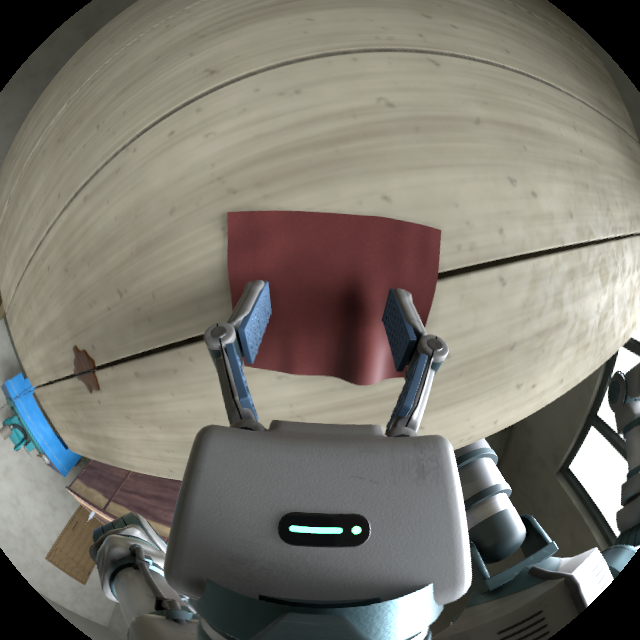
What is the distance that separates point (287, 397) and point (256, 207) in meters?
0.148

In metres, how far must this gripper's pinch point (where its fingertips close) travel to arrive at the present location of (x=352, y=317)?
0.029

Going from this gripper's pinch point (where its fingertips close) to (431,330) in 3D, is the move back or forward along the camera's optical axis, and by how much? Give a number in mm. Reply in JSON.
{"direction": "forward", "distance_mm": 30}

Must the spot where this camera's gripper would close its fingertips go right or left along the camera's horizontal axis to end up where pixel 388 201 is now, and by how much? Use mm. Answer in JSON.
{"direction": "right", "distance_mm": 41}

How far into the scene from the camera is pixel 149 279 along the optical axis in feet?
0.527

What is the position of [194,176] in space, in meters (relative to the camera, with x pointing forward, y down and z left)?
(0.136, -0.106, 0.093)

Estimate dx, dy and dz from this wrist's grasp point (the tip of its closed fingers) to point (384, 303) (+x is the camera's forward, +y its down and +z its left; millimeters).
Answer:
(22, -5, -40)

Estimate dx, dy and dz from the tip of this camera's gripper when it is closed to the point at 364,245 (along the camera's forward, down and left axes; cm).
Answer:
(1.2, -4.3, -2.5)

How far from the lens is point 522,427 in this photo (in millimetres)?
1103

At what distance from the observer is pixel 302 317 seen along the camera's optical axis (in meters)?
0.165

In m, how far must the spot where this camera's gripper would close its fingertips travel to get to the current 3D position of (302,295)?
0.031

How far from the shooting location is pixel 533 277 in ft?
0.484

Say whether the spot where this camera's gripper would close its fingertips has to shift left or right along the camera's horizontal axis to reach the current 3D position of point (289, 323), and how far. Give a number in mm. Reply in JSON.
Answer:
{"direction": "left", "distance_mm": 26}

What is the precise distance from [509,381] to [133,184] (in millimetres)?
397

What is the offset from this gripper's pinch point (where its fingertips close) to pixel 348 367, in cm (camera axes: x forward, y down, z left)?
(3.1, 4.0, -1.6)

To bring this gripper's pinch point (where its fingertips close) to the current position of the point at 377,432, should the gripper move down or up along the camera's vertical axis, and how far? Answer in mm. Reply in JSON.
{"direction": "down", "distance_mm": 37}

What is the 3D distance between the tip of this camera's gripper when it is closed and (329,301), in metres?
0.026

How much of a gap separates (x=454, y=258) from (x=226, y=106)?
0.208m

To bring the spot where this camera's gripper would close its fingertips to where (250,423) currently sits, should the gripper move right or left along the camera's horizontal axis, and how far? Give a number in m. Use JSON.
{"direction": "left", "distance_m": 0.026}

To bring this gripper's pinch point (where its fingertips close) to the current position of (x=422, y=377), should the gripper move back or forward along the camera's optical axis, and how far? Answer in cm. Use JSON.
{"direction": "back", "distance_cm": 5.1}
